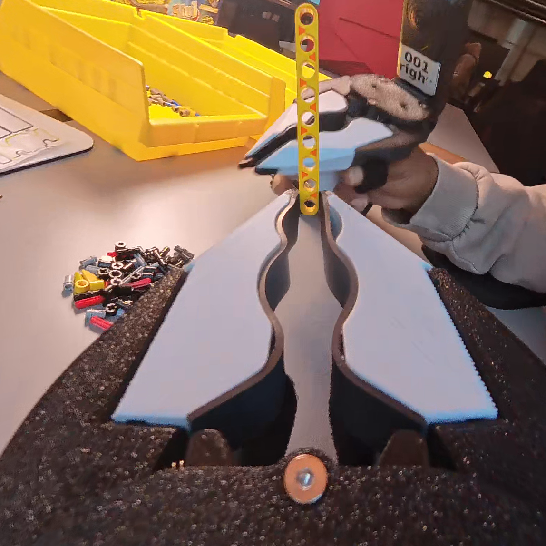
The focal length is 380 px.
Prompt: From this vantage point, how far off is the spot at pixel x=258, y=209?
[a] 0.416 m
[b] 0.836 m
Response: a

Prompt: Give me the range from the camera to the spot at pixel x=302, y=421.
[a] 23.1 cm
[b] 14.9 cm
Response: a

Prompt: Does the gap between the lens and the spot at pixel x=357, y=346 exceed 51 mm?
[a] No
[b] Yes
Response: b

